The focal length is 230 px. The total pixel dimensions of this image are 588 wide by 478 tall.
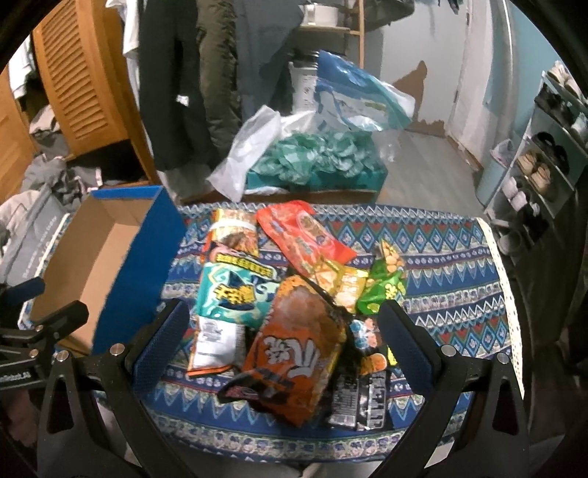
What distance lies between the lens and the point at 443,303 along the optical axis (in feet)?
0.97

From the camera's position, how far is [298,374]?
17.6 cm

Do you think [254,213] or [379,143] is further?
[379,143]

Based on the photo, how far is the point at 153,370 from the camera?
0.07 m

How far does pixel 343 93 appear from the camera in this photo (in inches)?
15.12

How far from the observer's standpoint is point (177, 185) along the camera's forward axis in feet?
2.46

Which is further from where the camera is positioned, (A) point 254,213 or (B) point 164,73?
(B) point 164,73

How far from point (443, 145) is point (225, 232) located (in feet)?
5.68

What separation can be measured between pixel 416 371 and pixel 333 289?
0.776 feet

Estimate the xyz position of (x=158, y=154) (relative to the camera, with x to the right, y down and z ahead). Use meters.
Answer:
(-0.363, -0.241, 0.550)

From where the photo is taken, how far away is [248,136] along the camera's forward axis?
504mm

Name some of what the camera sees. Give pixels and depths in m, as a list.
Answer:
- orange-brown bag (298,349): 0.188 m
- teal box (316,162): 0.472 m
- teal bag (235,294): 0.254 m
- green packet (386,279): 0.287 m
- red packet (305,239): 0.355 m

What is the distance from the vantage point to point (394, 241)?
14.45 inches

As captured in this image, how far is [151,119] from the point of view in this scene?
1.579 ft

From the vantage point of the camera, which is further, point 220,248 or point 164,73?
point 164,73

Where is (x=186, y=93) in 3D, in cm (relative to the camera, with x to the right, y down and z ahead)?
(-26.4, -38.5, 47.7)

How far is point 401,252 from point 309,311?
22.6 centimetres

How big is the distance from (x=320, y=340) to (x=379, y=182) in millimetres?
445
